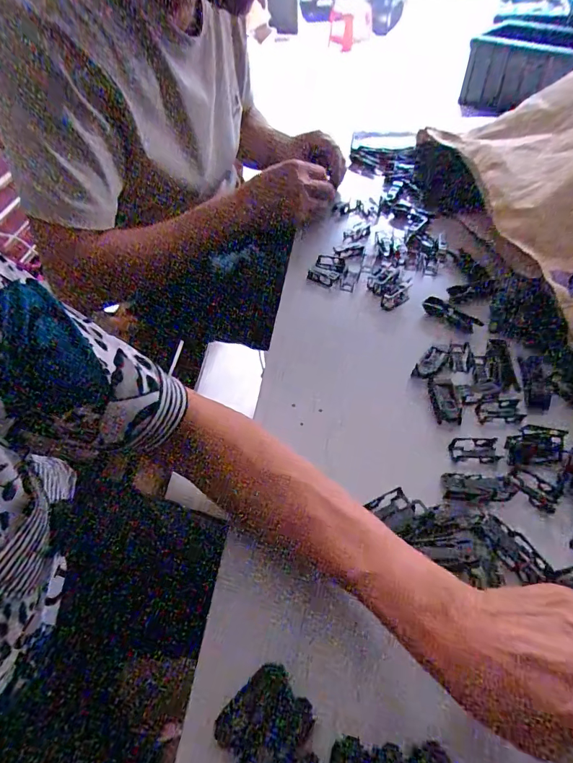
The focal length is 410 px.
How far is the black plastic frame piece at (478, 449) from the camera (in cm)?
36.1
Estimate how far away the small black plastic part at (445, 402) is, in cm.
39.1
